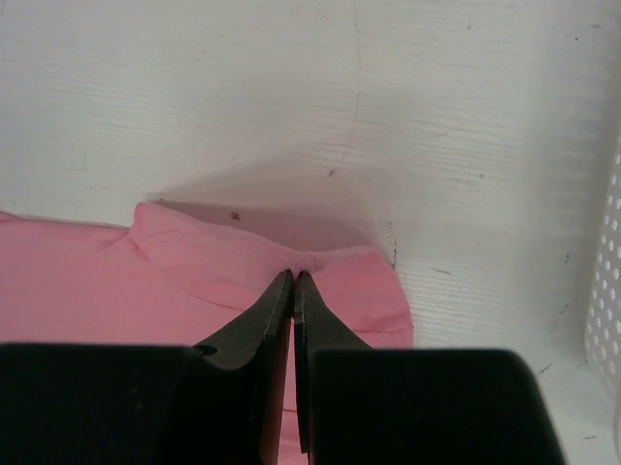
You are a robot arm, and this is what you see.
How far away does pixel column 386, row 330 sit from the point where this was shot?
0.258 metres
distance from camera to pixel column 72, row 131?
0.269 metres
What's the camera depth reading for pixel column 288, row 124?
0.243 metres
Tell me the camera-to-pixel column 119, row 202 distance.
0.277 metres
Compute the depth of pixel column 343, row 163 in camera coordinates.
0.243 metres
